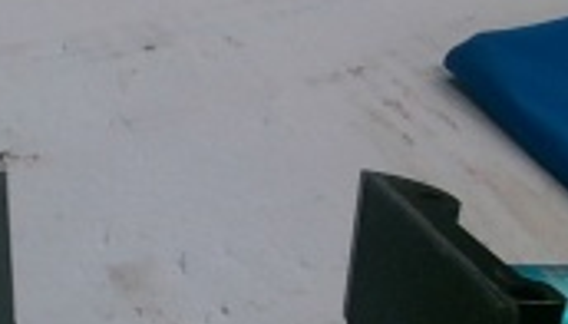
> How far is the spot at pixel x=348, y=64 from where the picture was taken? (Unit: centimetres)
27.6 centimetres
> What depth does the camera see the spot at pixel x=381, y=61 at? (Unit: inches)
11.2 inches
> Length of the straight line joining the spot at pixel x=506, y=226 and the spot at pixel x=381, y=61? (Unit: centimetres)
8.2 centimetres
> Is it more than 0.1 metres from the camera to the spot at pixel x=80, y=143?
Yes
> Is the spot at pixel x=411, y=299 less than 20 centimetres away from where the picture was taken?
Yes
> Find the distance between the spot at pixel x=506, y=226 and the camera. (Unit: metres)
0.234 metres
